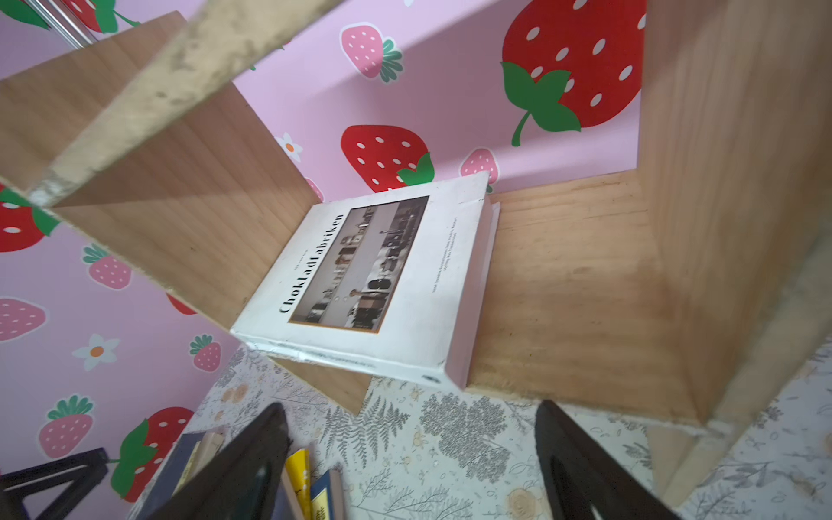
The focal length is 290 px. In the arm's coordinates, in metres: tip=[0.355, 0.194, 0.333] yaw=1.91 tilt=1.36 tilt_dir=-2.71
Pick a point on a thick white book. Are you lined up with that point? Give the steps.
Thick white book: at (368, 297)
Where the gripper would land if it went straight down: (488, 500)
Error right in the image ≈ -0.065 m
Error up in the image ≈ 0.127 m
Image right, in the arm's axes = (cos(yaw), sin(yaw)) = (cos(1.91), sin(1.91)) = (-0.333, 0.943)
Image up, in the arm's axes = (-sin(yaw), cos(yaw)) = (-0.943, -0.333)
Move = error right × image right + error up × image up = -0.065 × (-0.333, 0.943) + 0.127 × (-0.943, -0.333) = (-0.098, -0.104) m
Goal = tip + move = (0.355, 0.194) + (-0.098, -0.104) = (0.257, 0.090) m
Distance to move = √((-0.098)² + (-0.104)²) = 0.143 m
Lined up (within 0.02 m)? 0.143 ≥ 0.02, so no
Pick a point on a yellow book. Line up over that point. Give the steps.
Yellow book: at (299, 461)
Where the gripper would land if it went straight down: (488, 500)
Error right in the image ≈ -0.312 m
Error up in the image ≈ 0.108 m
Image right, in the arm's axes = (cos(yaw), sin(yaw)) = (cos(1.91), sin(1.91)) = (-0.333, 0.943)
Image up, in the arm's axes = (-sin(yaw), cos(yaw)) = (-0.943, -0.333)
Move = error right × image right + error up × image up = -0.312 × (-0.333, 0.943) + 0.108 × (-0.943, -0.333) = (0.002, -0.330) m
Goal = tip + move = (0.355, 0.194) + (0.002, -0.330) = (0.357, -0.136) m
Distance to move = √(0.002² + (-0.330)²) = 0.330 m
Lined up already (within 0.02 m)? 0.330 ≥ 0.02, so no
